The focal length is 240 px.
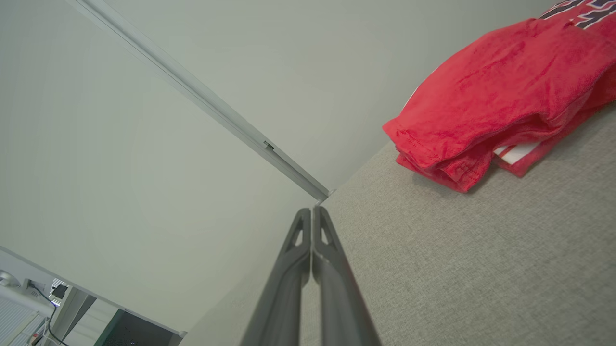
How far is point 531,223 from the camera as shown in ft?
0.519

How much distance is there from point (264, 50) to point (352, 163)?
39.8 cm

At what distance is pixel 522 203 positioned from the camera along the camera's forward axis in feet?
0.561

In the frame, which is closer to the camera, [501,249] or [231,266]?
[501,249]

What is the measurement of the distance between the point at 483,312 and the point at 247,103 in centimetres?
67.6

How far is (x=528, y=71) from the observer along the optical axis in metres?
0.187

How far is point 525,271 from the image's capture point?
144mm

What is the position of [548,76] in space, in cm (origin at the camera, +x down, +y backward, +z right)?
(-9.1, -17.4, 18.7)

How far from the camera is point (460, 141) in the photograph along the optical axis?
0.652ft

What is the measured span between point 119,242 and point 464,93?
1121 mm

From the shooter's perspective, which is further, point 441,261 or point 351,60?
point 351,60

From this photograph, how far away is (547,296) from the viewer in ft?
0.423

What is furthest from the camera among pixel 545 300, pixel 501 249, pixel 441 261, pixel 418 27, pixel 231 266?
pixel 231 266

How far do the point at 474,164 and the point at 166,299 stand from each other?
1.225 m

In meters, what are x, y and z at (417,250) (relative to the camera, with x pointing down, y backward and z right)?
(0.053, -0.213, 0.099)

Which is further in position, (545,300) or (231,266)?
(231,266)

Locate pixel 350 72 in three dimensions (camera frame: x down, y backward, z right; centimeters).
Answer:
(-32.0, -62.8, 11.3)

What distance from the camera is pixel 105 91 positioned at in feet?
2.136

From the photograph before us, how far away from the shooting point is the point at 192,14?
0.567 metres

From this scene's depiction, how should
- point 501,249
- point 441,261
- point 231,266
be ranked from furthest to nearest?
point 231,266, point 441,261, point 501,249

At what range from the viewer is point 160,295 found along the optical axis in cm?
101.2

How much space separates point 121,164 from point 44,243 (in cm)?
53.2

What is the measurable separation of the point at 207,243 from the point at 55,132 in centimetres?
58.4
